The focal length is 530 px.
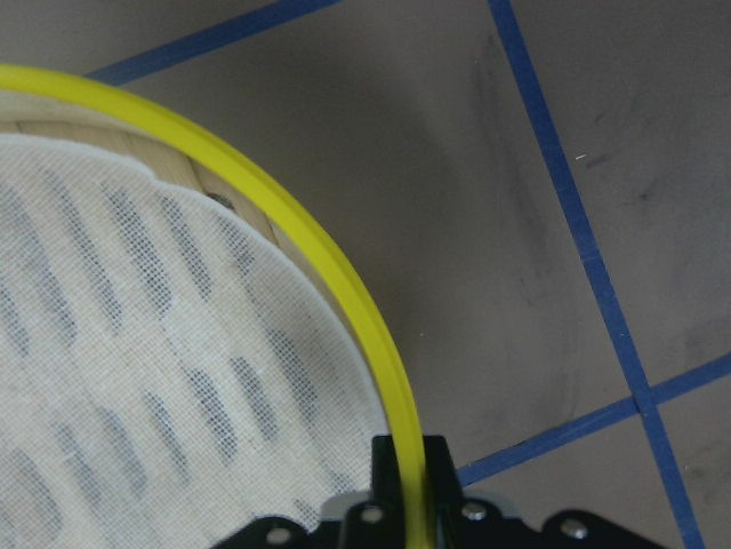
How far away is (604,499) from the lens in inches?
10.41

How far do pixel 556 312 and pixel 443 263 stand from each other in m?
0.061

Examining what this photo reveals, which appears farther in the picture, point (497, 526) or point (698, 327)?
point (698, 327)

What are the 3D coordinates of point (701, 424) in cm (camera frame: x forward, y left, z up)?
(26.6, -16.7, -7.8)

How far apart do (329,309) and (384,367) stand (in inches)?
1.29

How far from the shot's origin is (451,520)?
0.363ft

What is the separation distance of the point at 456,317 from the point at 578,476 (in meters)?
0.102

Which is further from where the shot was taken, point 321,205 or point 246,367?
point 321,205

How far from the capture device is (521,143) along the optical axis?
253 mm

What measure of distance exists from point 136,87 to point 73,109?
109 millimetres

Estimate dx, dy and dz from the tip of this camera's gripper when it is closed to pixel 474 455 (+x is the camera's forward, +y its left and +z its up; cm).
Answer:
(9.9, -3.9, -3.1)

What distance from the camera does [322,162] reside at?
0.812ft

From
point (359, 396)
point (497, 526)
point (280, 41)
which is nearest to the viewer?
point (497, 526)

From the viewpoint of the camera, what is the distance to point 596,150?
256mm

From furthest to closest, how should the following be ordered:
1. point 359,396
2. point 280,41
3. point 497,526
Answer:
point 280,41 → point 359,396 → point 497,526

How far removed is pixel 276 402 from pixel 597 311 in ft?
0.551

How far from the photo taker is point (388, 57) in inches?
9.73

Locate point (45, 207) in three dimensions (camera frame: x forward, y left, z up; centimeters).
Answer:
(16.4, 10.2, 2.0)

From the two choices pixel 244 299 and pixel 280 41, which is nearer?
pixel 244 299

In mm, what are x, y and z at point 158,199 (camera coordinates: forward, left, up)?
(164, 66, 22)

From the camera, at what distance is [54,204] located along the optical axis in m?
0.163

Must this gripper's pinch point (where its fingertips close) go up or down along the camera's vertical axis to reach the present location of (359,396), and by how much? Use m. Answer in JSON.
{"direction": "up", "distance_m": 0.021}

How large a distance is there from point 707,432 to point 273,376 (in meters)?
0.228

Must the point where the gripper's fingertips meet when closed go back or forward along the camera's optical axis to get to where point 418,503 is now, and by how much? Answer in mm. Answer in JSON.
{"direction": "back", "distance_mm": 22}

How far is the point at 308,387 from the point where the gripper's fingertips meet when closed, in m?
0.040

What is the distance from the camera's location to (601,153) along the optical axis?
0.256m

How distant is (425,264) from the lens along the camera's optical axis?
253 mm
